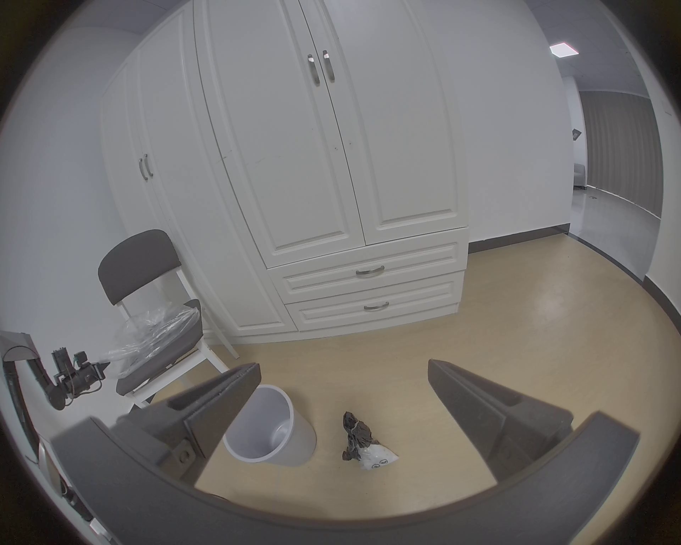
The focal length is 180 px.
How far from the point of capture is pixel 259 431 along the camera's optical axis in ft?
1.549

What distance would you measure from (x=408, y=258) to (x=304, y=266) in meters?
0.392

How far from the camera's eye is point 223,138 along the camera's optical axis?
0.462 m

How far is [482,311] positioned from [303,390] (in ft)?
2.979

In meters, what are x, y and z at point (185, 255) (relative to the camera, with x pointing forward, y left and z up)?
(0.686, 0.708, 0.080)

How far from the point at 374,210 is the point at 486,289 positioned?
2.712ft

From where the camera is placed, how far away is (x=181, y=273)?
25.68 inches

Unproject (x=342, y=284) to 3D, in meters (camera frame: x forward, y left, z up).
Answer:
(0.727, -0.008, -0.044)

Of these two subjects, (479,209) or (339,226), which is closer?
(339,226)

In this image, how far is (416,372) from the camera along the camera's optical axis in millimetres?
628

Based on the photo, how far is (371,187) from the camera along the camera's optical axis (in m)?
0.549

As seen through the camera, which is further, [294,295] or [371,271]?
[294,295]

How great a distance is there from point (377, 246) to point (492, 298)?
0.736 meters

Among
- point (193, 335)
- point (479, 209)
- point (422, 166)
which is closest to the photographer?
point (193, 335)

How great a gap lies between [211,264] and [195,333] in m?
0.358

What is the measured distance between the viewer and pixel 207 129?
43.9 cm

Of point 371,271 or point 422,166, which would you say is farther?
point 371,271

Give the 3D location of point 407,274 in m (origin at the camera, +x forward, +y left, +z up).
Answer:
(0.694, -0.260, -0.006)

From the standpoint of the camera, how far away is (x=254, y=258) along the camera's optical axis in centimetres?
68.7

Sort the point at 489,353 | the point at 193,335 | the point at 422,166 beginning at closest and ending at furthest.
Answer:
the point at 193,335 → the point at 422,166 → the point at 489,353

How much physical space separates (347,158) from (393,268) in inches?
16.48

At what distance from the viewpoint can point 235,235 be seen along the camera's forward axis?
63.9 centimetres

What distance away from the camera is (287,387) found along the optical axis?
2.298ft
